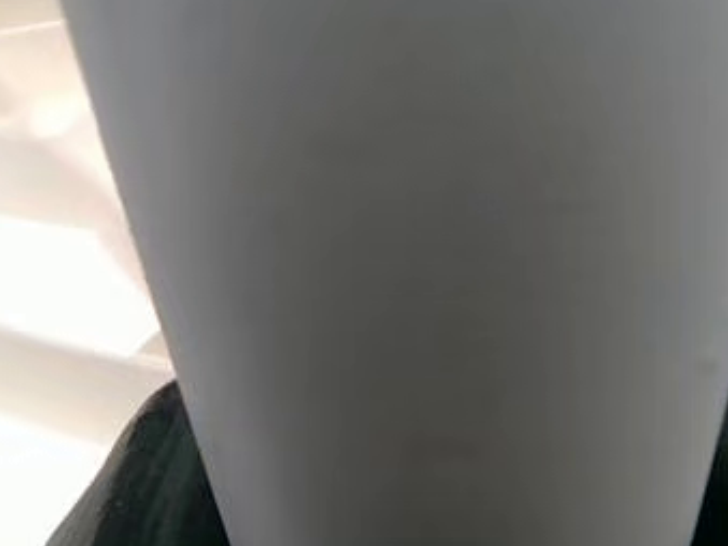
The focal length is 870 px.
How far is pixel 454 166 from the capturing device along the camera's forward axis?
0.05 metres

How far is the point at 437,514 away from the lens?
5.2 centimetres

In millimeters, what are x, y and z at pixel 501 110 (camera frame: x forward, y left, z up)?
(51, -8, 9)

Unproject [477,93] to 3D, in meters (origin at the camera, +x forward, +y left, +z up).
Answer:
(0.050, -0.007, 0.010)

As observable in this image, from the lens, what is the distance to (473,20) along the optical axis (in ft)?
0.16

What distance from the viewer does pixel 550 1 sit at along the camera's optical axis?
48mm

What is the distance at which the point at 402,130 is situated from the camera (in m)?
0.05

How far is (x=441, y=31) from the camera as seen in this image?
49 millimetres

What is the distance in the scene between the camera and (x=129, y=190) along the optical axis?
5.9 cm

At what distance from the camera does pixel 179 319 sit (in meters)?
0.06

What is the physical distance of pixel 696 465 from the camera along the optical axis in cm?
5.6
